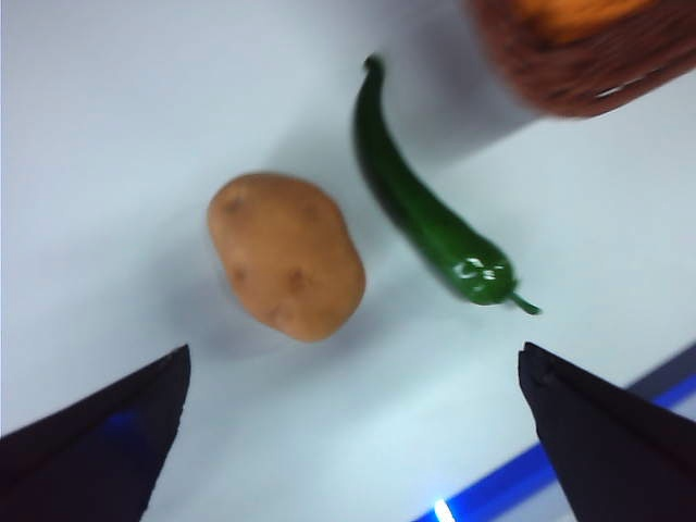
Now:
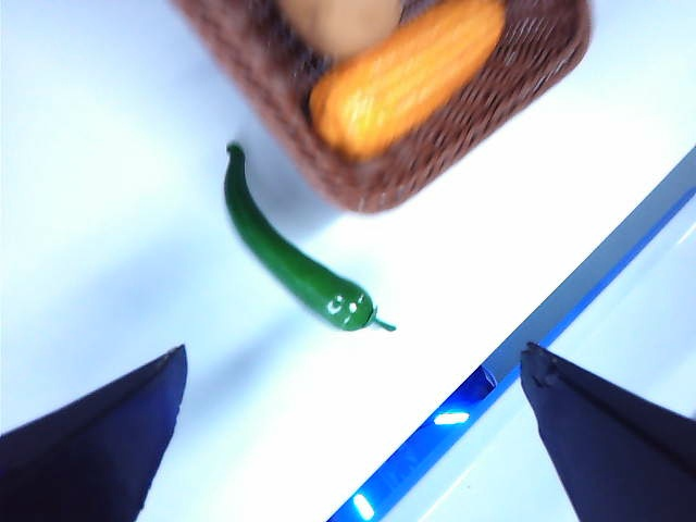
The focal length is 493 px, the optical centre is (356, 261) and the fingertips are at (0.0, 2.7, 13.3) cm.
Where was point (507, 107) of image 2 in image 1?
out of view
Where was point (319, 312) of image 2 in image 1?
[444, 274]
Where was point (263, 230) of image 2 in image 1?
[393, 164]
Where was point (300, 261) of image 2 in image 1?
[431, 208]
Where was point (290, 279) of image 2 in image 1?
[415, 226]
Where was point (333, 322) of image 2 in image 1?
[460, 289]
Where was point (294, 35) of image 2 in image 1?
out of view
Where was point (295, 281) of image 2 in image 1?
[421, 230]
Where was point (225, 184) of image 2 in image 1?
[359, 101]
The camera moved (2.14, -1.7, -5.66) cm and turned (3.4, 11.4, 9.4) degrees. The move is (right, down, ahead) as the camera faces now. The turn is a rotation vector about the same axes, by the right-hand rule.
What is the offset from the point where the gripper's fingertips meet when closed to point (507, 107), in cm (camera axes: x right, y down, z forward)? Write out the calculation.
Match in image 1: out of view, so can't triangulate
Depth by eye ≈ 28.1 cm
Right of the camera = (x − centre x) × depth / focal length = (507 − 356) × 28.1 / 493 = 8.6 cm
Down from the camera = (y − centre y) × depth / focal length = (107 − 261) × 28.1 / 493 = -8.8 cm
Offset = (right, down, depth) − fingertips = (8.6, -8.8, 28.1) − (0.0, 2.7, 13.3) = (8.6, -11.5, 14.8) cm
Between the fingers? no
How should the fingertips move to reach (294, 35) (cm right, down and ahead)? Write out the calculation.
Match in image 1: out of view, so can't triangulate
Depth by eye ≈ 30.5 cm
Right of the camera = (x − centre x) × depth / focal length = (294 − 356) × 30.5 / 493 = -3.8 cm
Down from the camera = (y − centre y) × depth / focal length = (35 − 261) × 30.5 / 493 = -14.0 cm
Offset = (right, down, depth) − fingertips = (-3.8, -14.0, 30.5) − (0.0, 2.7, 13.3) = (-3.8, -16.7, 17.2) cm
Between the fingers? no
